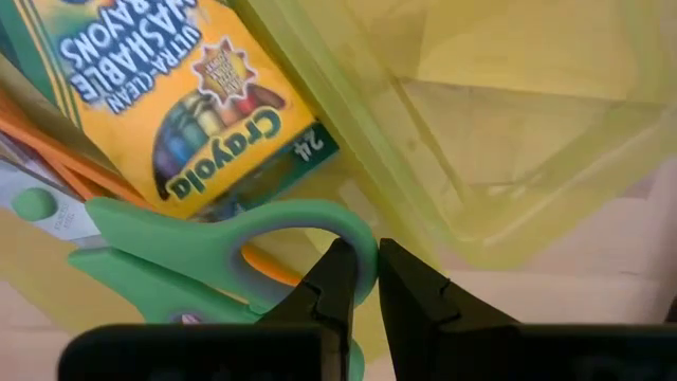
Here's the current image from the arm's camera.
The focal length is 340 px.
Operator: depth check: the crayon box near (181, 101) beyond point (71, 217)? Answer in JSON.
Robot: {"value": false}
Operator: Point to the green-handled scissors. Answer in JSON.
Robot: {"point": [201, 259]}
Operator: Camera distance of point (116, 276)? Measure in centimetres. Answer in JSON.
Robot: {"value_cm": 10.7}
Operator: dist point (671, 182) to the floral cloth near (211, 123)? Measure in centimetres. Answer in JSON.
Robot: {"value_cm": null}
